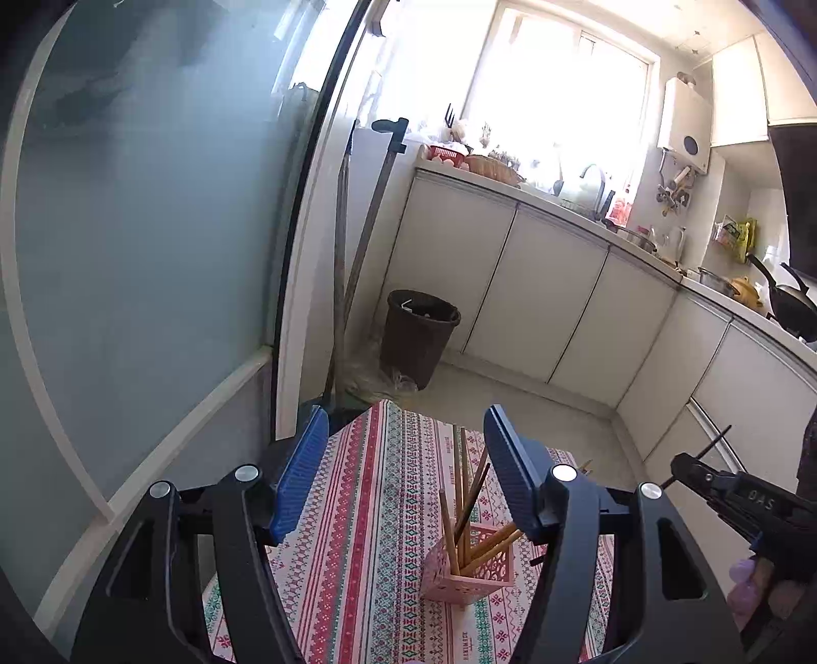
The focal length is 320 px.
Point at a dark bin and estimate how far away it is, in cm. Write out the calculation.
Pixel: (421, 321)
Edge pixels: (385, 322), (442, 350)
Size in pixels = sqrt((442 - 385)^2 + (350 - 322)^2) = 64 px
Physical size: about 21.3 cm
Distance from the camera = focal length * physical size / size in pixels = 320 * 21.3 / 64 = 106.5 cm
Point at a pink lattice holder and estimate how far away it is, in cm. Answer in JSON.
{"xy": [440, 586], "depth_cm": 25.3}
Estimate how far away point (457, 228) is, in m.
1.13
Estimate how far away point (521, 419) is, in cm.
114.7
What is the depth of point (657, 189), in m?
1.24
